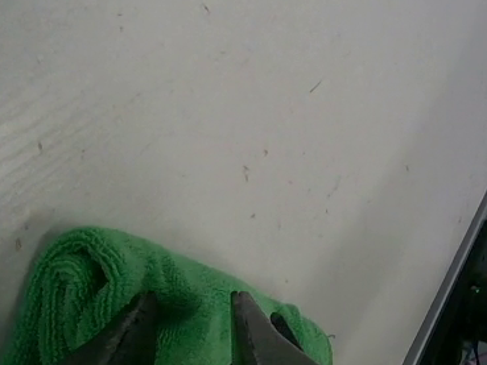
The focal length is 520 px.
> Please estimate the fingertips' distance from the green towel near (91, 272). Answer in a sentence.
The fingertips are 3.0 centimetres from the green towel near (91, 272).
